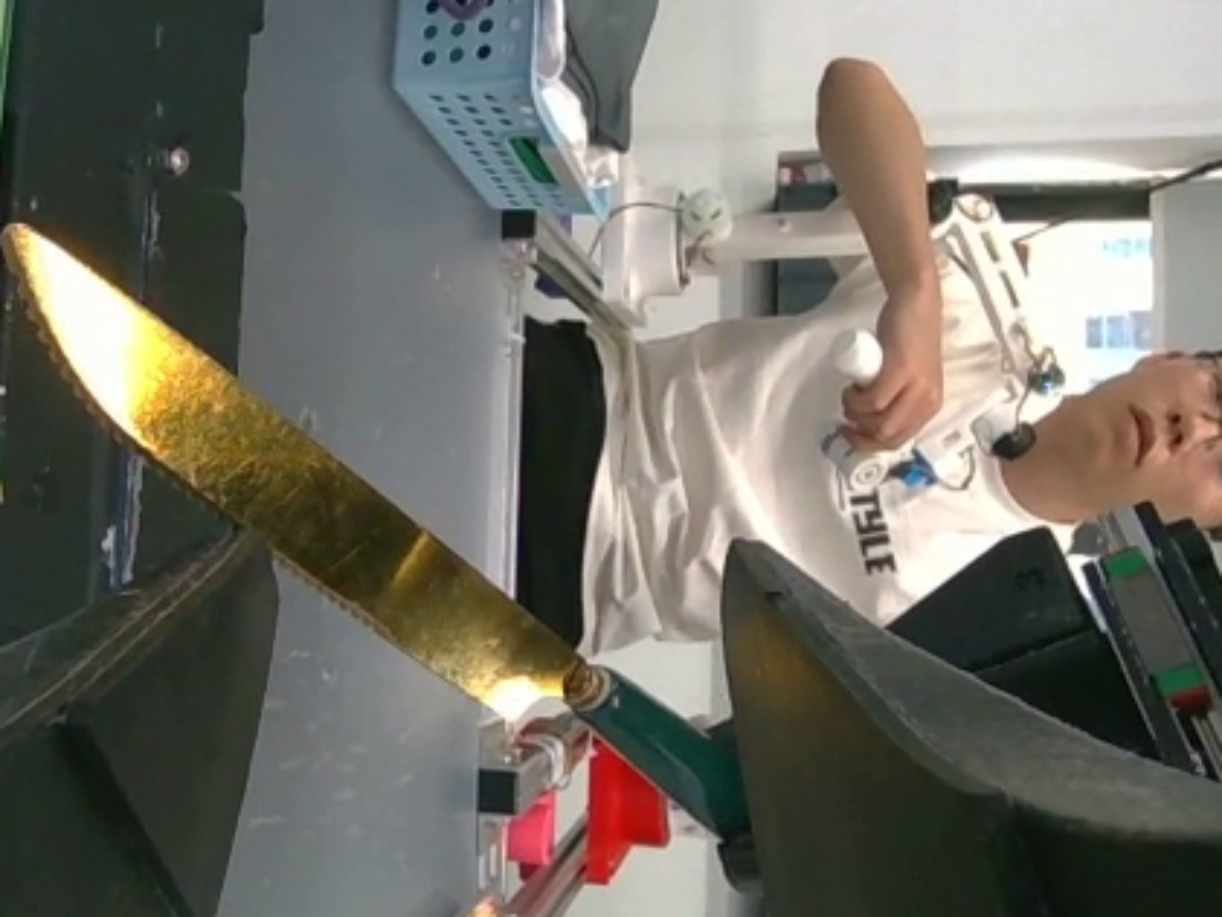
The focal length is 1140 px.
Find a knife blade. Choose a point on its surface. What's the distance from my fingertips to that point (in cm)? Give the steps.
Where the fingertips would meet: at (494, 549), depth ≈ 15.0 cm
Knife blade: at (140, 372), depth ≈ 15.9 cm
Ahead = object depth - fingertip depth = 15.9 - 15.0 = 0.9 cm
Right of the fingertips ≈ -5.0 cm
Down from the fingertips ≈ -2.4 cm
Distance = √(ahead² + right² + down²) = √(0.9² + (-5.0)² + (-2.4)²) = 5.6 cm
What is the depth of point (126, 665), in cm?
9.6
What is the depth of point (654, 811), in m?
1.033
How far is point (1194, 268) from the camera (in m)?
2.225
